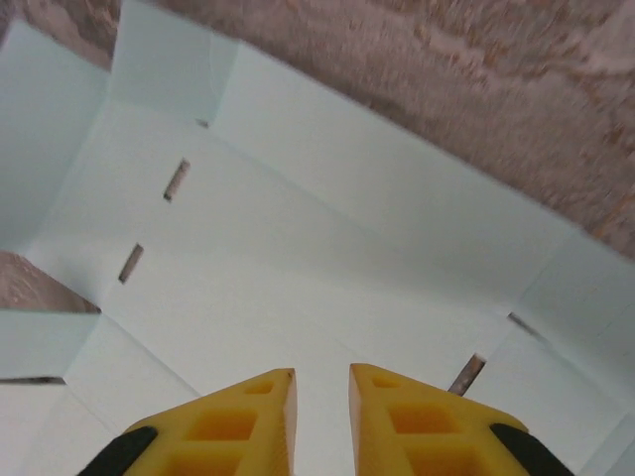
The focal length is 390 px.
- Less than 30 cm from the camera: is that where the surface at (316, 327) is? Answer yes or no.
- Yes.
- Less than 8 cm from the camera: is that where the surface at (555, 351) is? Answer yes or no.
- No.
- Less than 27 cm from the camera: is that where the surface at (270, 137) is? Answer yes or no.
- Yes.
- Less than 7 cm from the camera: is that where the surface at (314, 278) is? Answer yes or no.
- No.
- Less than 10 cm from the camera: is that where the surface at (458, 427) is? Answer yes or no.
- Yes.
- Less than 9 cm from the camera: is that where the surface at (80, 319) is? Answer yes or no.
- No.
- How far off is the surface at (418, 307) from whoever took this picture (cm)?
- 14.8 cm.
- How far does the surface at (80, 319) sit from the surface at (458, 427) (cm)?
- 18.1 cm.
